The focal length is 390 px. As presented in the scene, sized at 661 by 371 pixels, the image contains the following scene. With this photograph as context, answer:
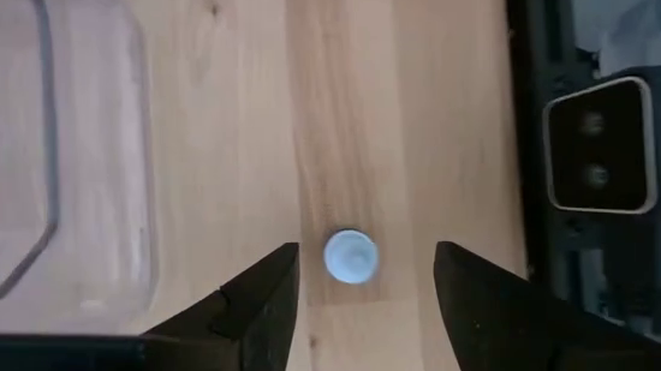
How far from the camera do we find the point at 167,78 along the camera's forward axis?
0.613 ft

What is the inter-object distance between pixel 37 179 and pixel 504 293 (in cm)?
20.0

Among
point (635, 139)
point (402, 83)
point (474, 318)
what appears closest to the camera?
point (474, 318)

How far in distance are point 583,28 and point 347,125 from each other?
11.6 centimetres

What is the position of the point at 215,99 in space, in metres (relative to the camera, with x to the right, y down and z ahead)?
(-0.056, -0.042, 0.188)

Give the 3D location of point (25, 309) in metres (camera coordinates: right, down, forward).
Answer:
(-0.139, 0.056, 0.171)

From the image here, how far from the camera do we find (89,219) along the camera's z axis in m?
0.178

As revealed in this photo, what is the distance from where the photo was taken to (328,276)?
183mm

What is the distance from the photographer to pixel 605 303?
16.4cm

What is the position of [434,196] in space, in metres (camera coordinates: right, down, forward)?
(0.050, 0.005, 0.191)

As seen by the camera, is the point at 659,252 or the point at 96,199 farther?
the point at 96,199

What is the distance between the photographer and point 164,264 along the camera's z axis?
180mm

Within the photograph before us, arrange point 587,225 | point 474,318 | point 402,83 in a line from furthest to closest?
point 402,83
point 587,225
point 474,318

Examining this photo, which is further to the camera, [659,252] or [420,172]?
[420,172]

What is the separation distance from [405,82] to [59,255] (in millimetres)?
183

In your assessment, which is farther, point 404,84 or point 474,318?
point 404,84

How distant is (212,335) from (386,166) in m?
0.140

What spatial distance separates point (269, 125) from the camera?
0.623ft

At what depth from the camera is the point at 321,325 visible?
0.597 feet

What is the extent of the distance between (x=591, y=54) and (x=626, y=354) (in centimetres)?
17.2

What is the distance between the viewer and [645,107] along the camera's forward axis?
118 millimetres

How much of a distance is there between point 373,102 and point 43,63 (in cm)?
15.8

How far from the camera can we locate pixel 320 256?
183 mm
